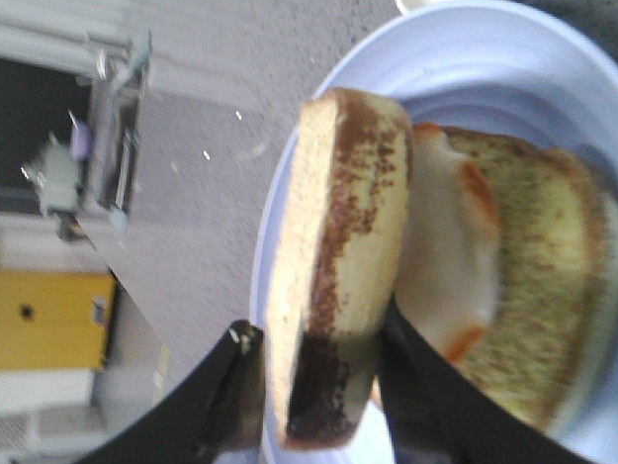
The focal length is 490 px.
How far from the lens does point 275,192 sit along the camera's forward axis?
0.278m

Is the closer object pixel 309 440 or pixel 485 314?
pixel 309 440

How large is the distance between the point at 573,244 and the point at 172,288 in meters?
0.497

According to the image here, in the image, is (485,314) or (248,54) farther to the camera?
(248,54)

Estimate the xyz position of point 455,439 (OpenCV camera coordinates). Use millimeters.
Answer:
(20, 28, 67)

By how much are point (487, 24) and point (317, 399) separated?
0.432 ft

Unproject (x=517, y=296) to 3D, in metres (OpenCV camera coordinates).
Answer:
(0.059, 0.018, 0.139)

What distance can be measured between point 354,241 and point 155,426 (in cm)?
5.0

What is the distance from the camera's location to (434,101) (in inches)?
8.66

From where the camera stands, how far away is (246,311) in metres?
0.377

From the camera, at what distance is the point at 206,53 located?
1.819 feet

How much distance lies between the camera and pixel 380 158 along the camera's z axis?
101 millimetres

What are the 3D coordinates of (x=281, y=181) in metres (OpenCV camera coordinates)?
(-0.016, -0.029, 0.275)

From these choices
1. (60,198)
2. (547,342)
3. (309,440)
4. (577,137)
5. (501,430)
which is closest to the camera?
(501,430)

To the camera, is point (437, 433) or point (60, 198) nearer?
point (437, 433)

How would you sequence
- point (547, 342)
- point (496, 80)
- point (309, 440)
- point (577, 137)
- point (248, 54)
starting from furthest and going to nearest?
point (248, 54), point (496, 80), point (577, 137), point (547, 342), point (309, 440)

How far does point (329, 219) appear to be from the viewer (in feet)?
0.327

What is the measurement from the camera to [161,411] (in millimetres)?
77

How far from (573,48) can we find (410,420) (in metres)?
0.110

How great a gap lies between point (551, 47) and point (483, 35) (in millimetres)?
30

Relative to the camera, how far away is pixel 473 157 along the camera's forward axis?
0.157m

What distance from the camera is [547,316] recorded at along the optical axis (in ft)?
0.444

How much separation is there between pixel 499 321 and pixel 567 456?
8.2cm
